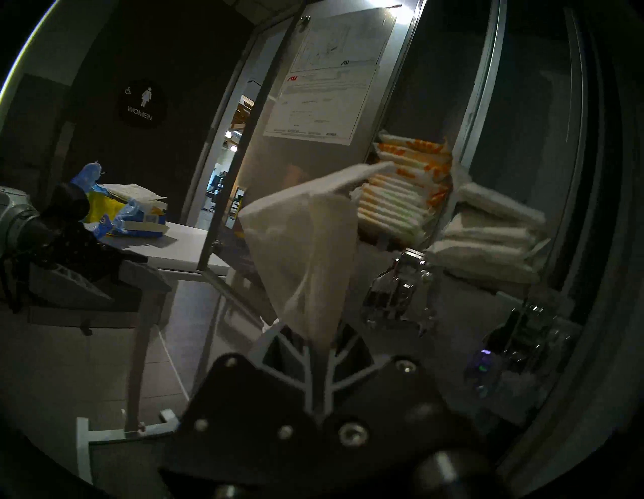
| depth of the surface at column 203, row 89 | 148.3 centimetres |
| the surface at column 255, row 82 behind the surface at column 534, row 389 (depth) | 257.8 centimetres |
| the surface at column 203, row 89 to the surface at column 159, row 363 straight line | 183.8 centimetres |
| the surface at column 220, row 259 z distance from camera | 53.3 centimetres |
